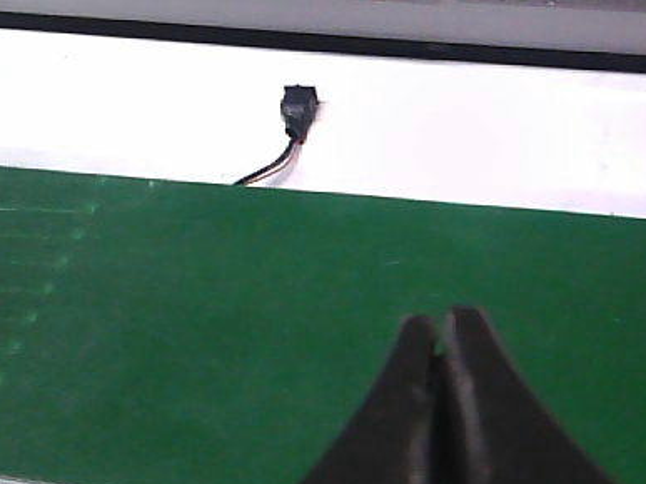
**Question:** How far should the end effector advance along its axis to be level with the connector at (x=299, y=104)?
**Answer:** 38.7 centimeters

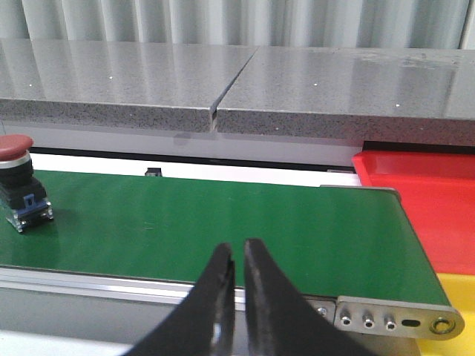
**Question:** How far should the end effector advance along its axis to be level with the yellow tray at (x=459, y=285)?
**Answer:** 16.6 centimeters

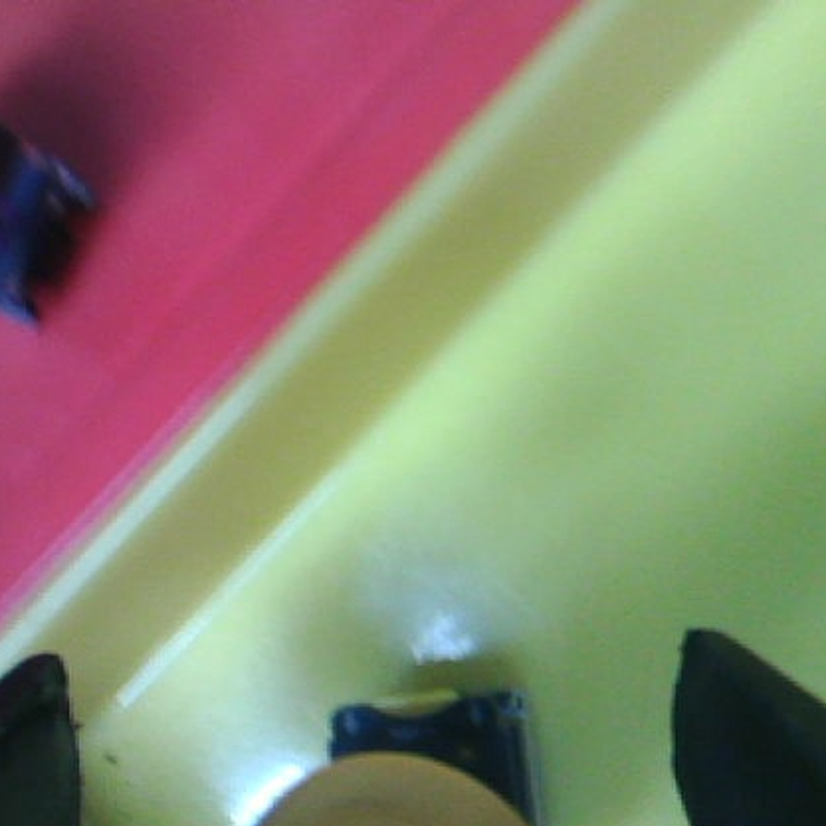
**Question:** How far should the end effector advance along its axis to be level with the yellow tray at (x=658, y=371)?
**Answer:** 7.3 centimeters

